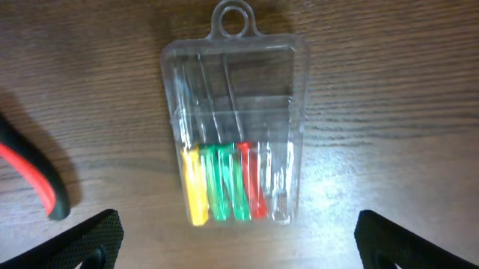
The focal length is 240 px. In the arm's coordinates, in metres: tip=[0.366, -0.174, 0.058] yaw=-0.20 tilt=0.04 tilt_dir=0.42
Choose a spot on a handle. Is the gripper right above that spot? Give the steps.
Handle: pixel (20, 153)
Where the gripper would land: (234, 157)
Offset right in the image ≈ -0.131 m
Offset up in the image ≈ 0.000 m
Image right, in the arm's axes = (cos(yaw), sin(yaw)) = (cos(-0.20), sin(-0.20)) = (0.980, -0.199)
Image up, in the arm's axes = (-sin(yaw), cos(yaw)) = (0.199, 0.980)
Move = offset right * image right + offset up * image up = -0.131 * (0.980, -0.199) + 0.000 * (0.199, 0.980) = (-0.128, 0.026) m
New position = tip + move = (0.366, -0.174) + (-0.128, 0.026) = (0.238, -0.148) m
Length of the move = sqrt((-0.128)^2 + 0.026^2) = 0.131 m
Lined up (within 0.02 m)? 0.131 >= 0.02, so no
